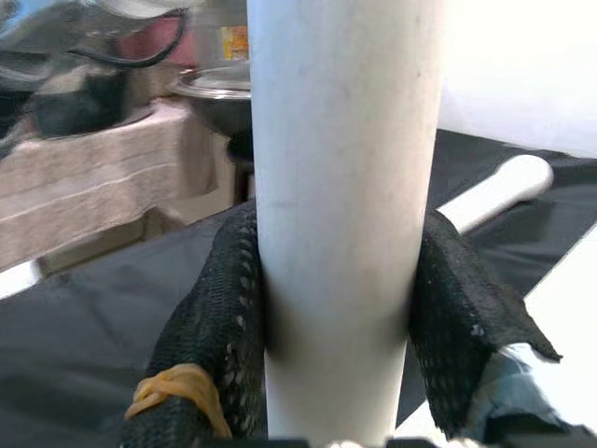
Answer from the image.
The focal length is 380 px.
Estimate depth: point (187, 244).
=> 38.4 centimeters
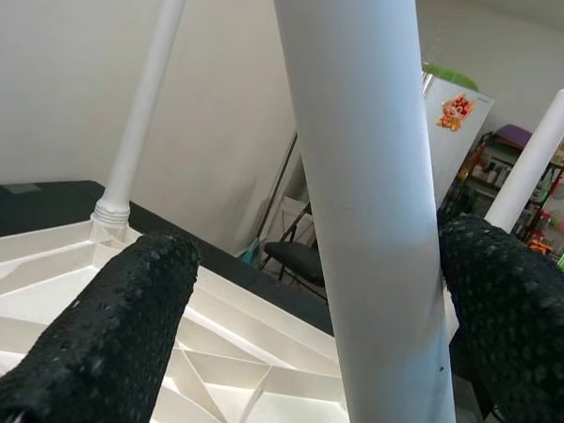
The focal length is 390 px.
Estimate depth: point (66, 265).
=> 42.4 centimeters
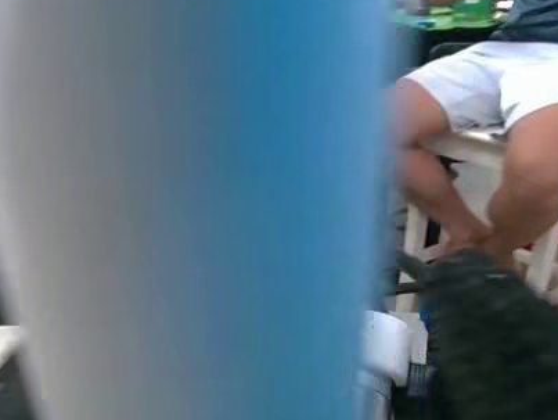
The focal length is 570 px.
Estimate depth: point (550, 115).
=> 94.4 centimeters
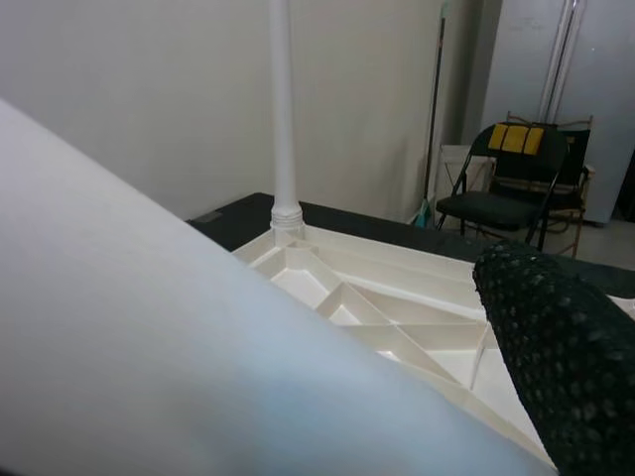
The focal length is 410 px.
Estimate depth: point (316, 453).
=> 7.9 centimeters
